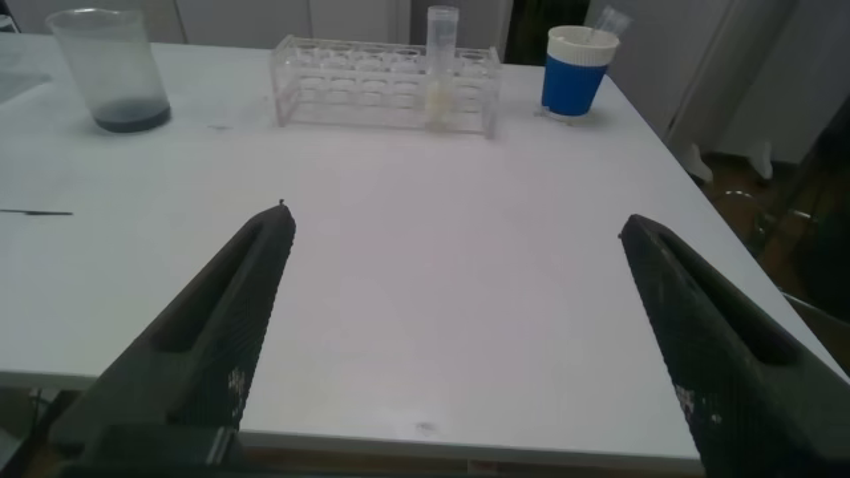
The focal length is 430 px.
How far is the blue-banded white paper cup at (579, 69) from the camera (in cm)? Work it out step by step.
True span: about 10.2 cm
Edges: (575, 116), (584, 27)
Span in pixels = sqrt((584 - 575)^2 + (116 - 27)^2) = 89 px
Depth = focal length * true span / span in pixels = 430 * 10.2 / 89 = 49.3 cm
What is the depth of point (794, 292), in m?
1.306
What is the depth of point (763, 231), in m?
1.033
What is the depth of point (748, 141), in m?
1.784
